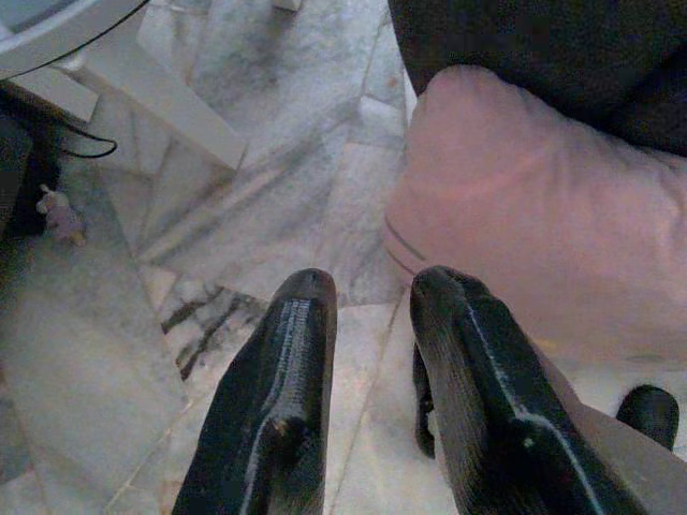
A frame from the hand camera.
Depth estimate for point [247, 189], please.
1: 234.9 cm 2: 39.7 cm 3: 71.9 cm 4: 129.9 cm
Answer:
3
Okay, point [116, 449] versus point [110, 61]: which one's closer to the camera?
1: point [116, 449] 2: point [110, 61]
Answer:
2
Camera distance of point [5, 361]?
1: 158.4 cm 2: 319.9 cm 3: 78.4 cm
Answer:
3
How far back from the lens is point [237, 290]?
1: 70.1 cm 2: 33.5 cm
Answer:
1
